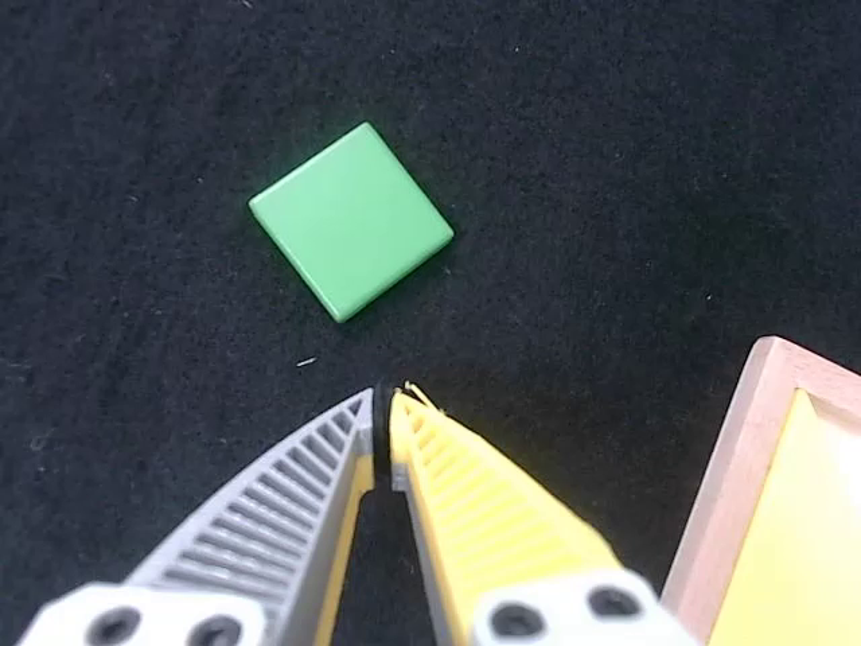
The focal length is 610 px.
<question>How wide does the green square measure?
1. 0.036 m
2. 0.019 m
3. 0.067 m
4. 0.010 m</question>
<answer>1</answer>
<question>Work out how far the green square is from the camera's viewpoint.
1. 0.144 m
2. 0.099 m</question>
<answer>1</answer>
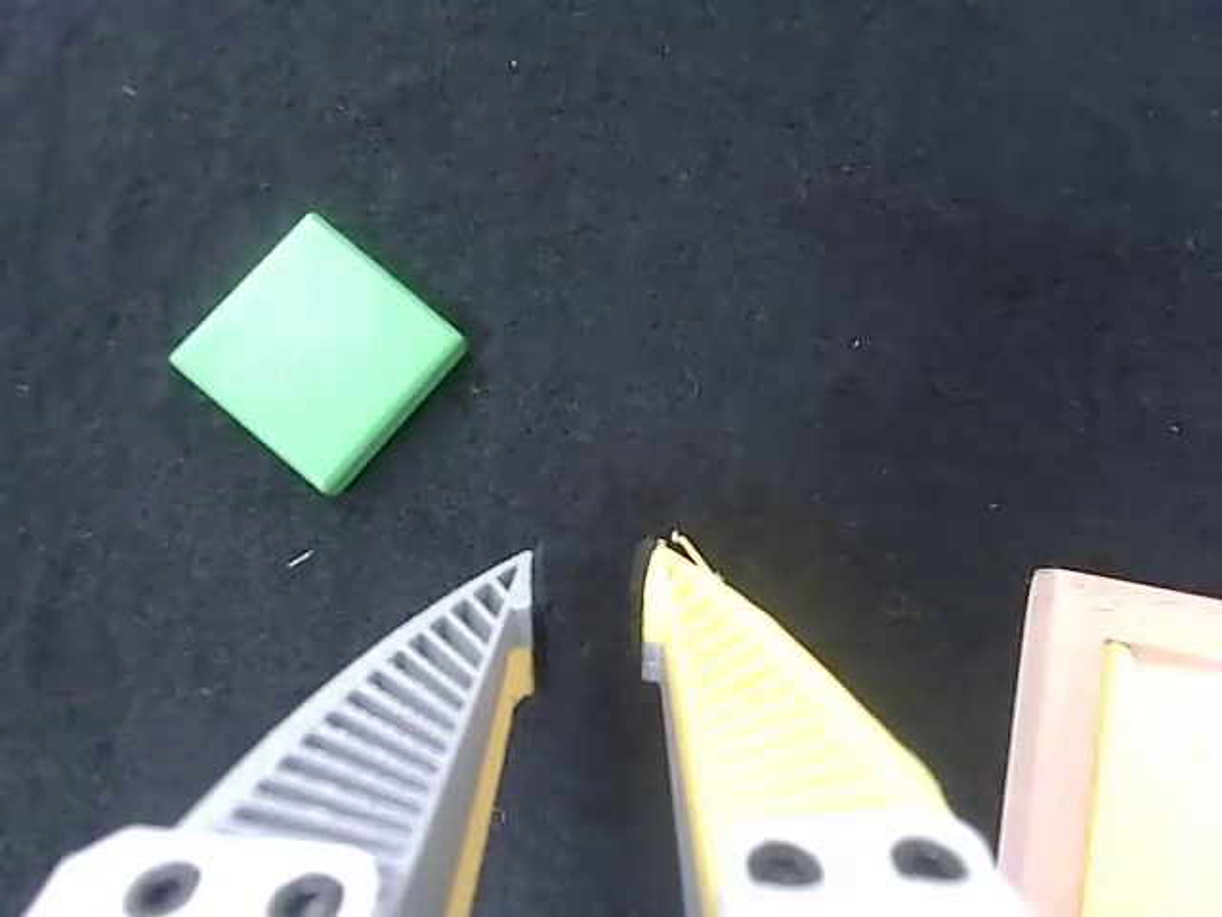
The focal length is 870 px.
<question>Work out how far the green square is from the camera's viewpoint.
1. 0.338 m
2. 0.525 m
3. 0.218 m
4. 0.140 m</question>
<answer>4</answer>
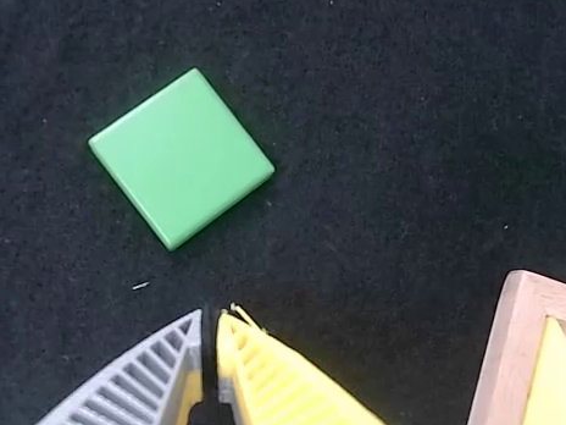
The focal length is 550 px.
<question>Work out how far the green square is from the camera's viewpoint.
1. 0.144 m
2. 0.210 m
3. 0.308 m</question>
<answer>1</answer>
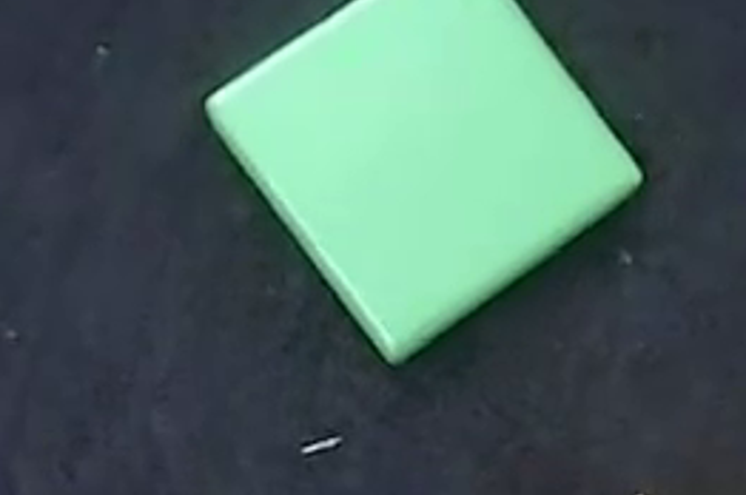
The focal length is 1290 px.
<question>Work out how far the square is from the camera's viewpoint.
1. 0.142 m
2. 0.020 m
3. 0.074 m
4. 0.039 m</question>
<answer>1</answer>
